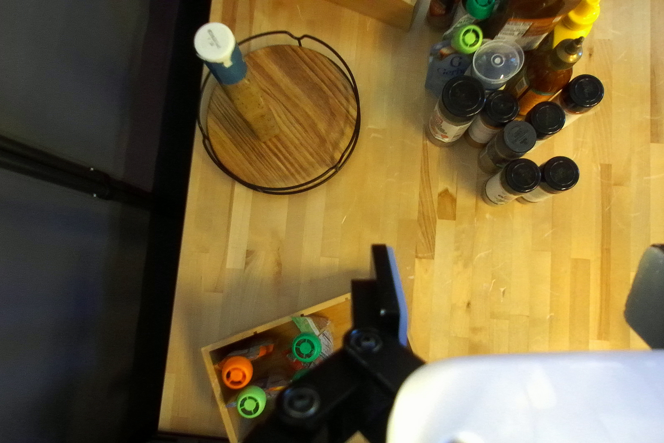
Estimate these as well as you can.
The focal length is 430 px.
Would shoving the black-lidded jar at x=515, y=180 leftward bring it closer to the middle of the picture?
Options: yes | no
yes
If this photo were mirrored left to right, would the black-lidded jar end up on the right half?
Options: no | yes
no
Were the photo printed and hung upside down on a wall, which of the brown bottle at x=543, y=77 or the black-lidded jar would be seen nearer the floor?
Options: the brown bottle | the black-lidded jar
the brown bottle
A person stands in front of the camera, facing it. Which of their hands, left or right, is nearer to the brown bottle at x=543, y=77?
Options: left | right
left
